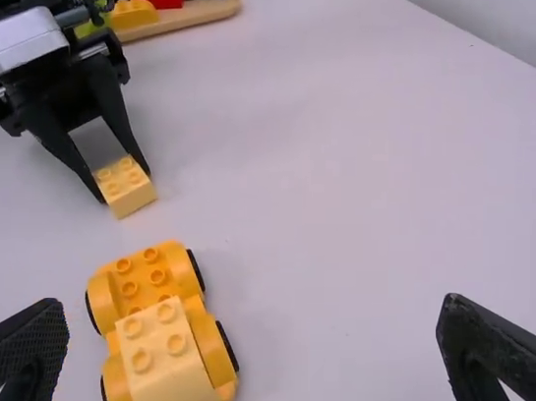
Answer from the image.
(1) From the tips of the fingers, how far forward along the approach axis is the yellow brick at (x=164, y=369) in cm? Just the number.
Solution: 4.2
(2) What left-right and up-down translation of the end effector aligns it with the yellow brick at (x=164, y=369), leaving depth alone in cm?
Solution: left 3.7, down 7.4
